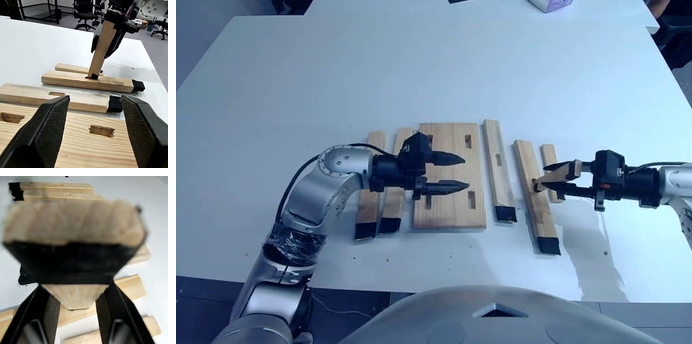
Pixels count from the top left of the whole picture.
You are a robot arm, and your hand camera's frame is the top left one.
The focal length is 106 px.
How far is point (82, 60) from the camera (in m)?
0.359
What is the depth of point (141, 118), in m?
0.064
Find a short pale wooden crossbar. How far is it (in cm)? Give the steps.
Position in the image: (97, 57)
Opposite edges: (94, 78), (110, 22)
Size in the image = sqrt((110 - 94)^2 + (78 - 22)^2) = 58 px
Real size ≈ 11.6 cm
Depth = focal length * real size / size in the image = 106 * 11.6 / 58 = 21.2 cm
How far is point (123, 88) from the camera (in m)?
0.250
